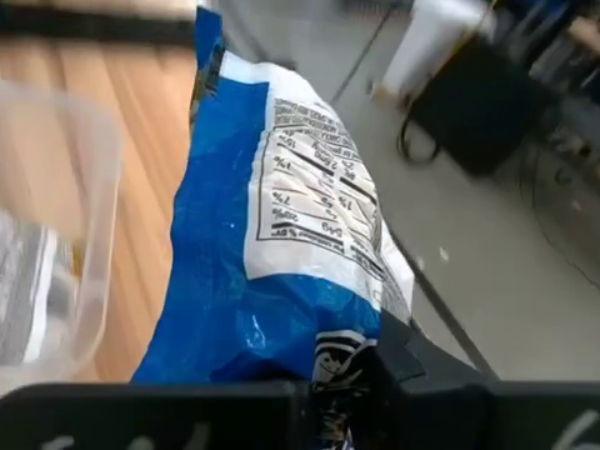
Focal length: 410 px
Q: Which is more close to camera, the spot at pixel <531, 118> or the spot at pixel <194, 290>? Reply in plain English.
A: Of the two, the spot at pixel <531, 118> and the spot at pixel <194, 290>, the one nearest the camera is the spot at pixel <194, 290>.
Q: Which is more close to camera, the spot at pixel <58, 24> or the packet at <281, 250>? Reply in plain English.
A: Of the two, the spot at pixel <58, 24> and the packet at <281, 250>, the one nearest the camera is the packet at <281, 250>.
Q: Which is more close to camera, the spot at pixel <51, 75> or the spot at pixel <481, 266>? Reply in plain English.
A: Of the two, the spot at pixel <51, 75> and the spot at pixel <481, 266>, the one nearest the camera is the spot at pixel <51, 75>.
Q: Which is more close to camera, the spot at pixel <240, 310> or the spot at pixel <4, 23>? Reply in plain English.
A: Of the two, the spot at pixel <240, 310> and the spot at pixel <4, 23>, the one nearest the camera is the spot at pixel <240, 310>.
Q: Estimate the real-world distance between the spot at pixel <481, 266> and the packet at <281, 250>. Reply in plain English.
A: distance from the spot at pixel <481, 266> to the packet at <281, 250> is roughly 2.118 metres
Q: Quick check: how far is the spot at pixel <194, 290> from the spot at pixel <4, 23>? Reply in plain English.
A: As the crow flies, the spot at pixel <194, 290> to the spot at pixel <4, 23> is 0.582 metres.
